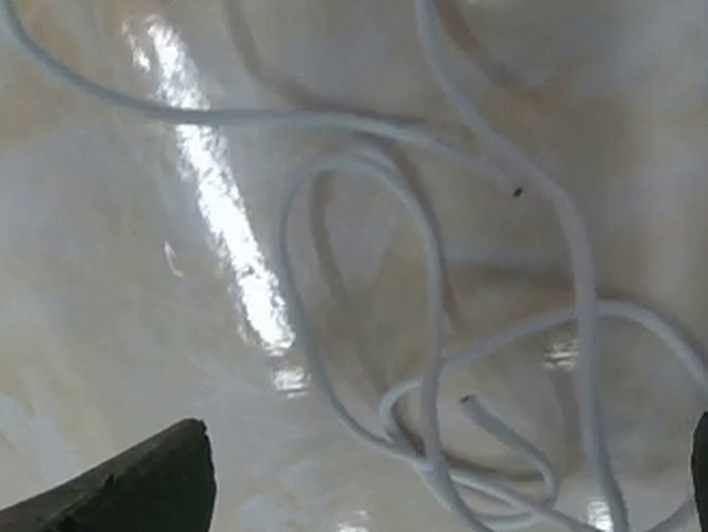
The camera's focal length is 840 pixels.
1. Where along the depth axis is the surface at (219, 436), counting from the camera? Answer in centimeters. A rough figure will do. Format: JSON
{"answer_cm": 19}
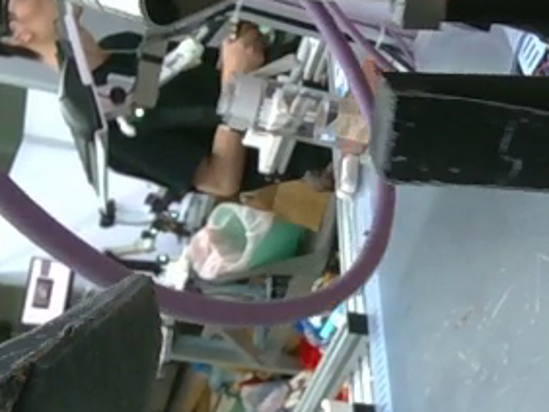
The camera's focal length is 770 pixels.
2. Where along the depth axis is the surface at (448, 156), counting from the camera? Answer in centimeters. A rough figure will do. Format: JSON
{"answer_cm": 14}
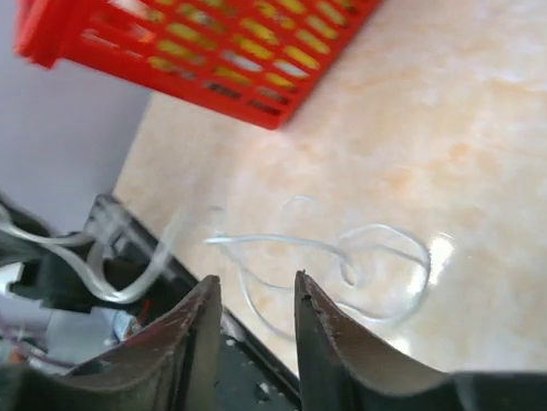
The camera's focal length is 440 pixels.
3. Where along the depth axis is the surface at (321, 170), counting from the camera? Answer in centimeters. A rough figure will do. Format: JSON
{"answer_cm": 39}
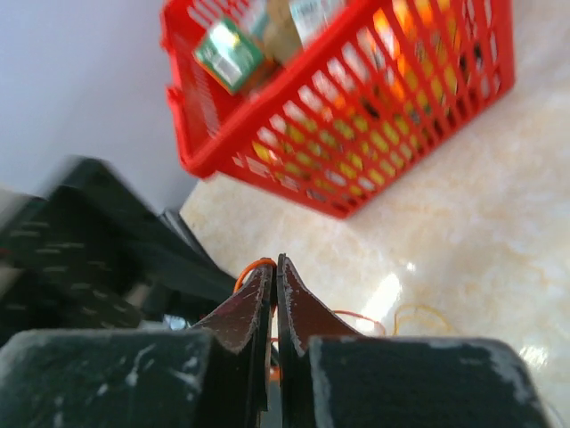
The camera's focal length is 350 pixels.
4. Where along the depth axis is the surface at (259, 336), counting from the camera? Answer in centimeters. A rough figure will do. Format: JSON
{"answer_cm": 7}
